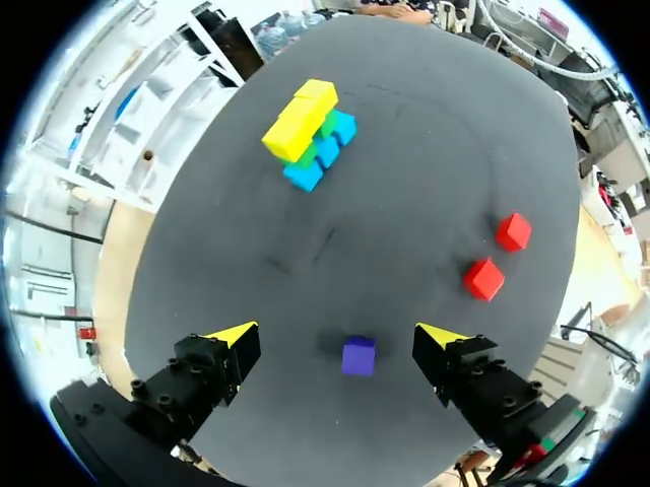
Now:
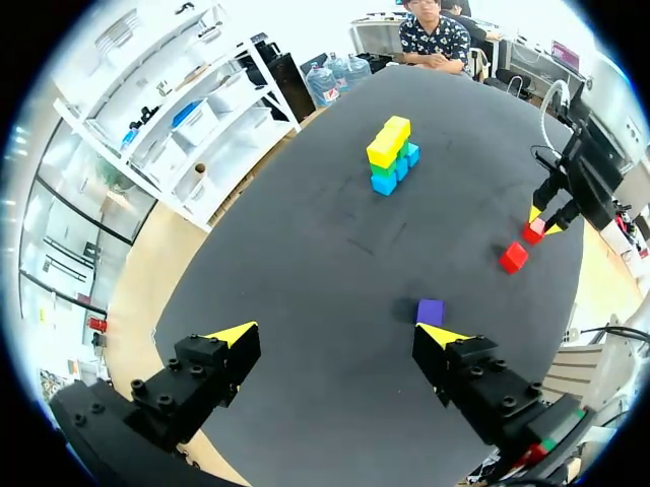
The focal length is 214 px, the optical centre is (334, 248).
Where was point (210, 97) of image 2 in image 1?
[150, 80]
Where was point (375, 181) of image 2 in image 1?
[288, 175]
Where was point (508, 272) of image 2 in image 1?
[472, 293]
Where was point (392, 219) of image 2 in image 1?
[315, 225]
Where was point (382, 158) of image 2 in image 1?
[286, 149]
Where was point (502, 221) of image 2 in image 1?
[471, 220]
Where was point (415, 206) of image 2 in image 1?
[347, 204]
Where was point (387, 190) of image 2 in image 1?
[308, 184]
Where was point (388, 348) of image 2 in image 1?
[320, 381]
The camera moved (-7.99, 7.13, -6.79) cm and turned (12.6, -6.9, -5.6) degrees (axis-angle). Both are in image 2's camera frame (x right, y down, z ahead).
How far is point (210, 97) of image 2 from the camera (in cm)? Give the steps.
Match in image 1: (150, 80)
Lens distortion: too large to triangulate
Depth ≈ 100.1 cm
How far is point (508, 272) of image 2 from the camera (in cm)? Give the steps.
Match in image 1: (472, 293)
Lens distortion: too large to triangulate
Depth ≈ 23.0 cm
